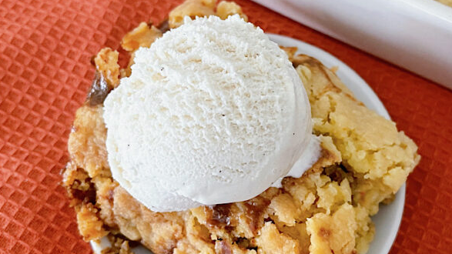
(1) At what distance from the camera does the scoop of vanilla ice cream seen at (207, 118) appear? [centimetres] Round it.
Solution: 34 centimetres
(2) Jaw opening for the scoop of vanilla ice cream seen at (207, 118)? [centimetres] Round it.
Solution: 7 centimetres
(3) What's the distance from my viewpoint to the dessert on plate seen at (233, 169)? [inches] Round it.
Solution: 13 inches
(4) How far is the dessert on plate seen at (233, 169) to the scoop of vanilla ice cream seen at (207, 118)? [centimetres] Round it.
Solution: 2 centimetres
